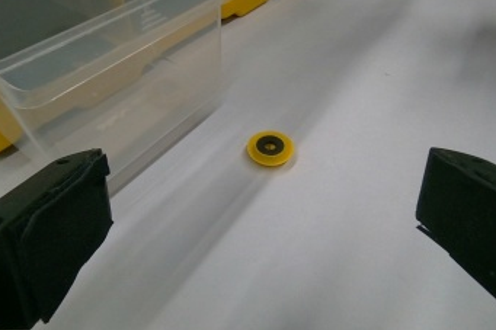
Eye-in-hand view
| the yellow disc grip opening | 2.9cm |
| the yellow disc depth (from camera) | 20.5cm |
